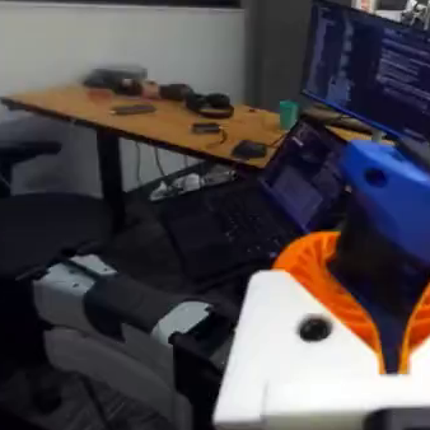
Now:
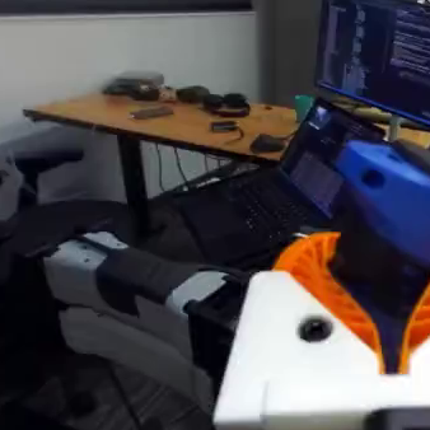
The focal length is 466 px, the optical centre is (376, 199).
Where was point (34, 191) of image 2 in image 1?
[8, 182]
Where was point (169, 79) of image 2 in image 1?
[152, 74]
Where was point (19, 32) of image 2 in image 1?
[0, 19]
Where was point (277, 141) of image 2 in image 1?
[260, 148]
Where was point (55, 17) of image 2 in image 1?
[38, 5]
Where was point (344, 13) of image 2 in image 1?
[333, 26]
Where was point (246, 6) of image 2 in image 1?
[233, 4]
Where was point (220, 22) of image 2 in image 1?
[208, 18]
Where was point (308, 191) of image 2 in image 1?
[289, 206]
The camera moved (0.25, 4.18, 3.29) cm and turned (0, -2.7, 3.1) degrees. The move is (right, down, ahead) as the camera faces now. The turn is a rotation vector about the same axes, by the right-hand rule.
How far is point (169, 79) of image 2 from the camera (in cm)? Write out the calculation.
In image 1: (152, 74)
Lens distortion: small
Corrected for the turn = (152, 74) rotated by (0, 2.7, -3.1) degrees = (172, 88)
Parallax in y = 88 - 79 = 9 px, too small to triangulate
Estimated depth ≈ 268.2 cm
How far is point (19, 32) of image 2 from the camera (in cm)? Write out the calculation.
In image 1: (0, 19)
Lens distortion: small
Corrected for the turn = (0, 19) rotated by (0, 2.7, -3.1) degrees = (26, 45)
Parallax in y = 45 - 32 = 13 px
Pixels from centre = 45 - 199 = -154 px
Depth = (focal length * move down - pixels from centre * move ahead) / parallax = (466 * 4.18 - (-154) * 3.29) / 13 = (1947.88 - (-506.66)) / 13 = 2454.54 / 13 = 188.8 cm
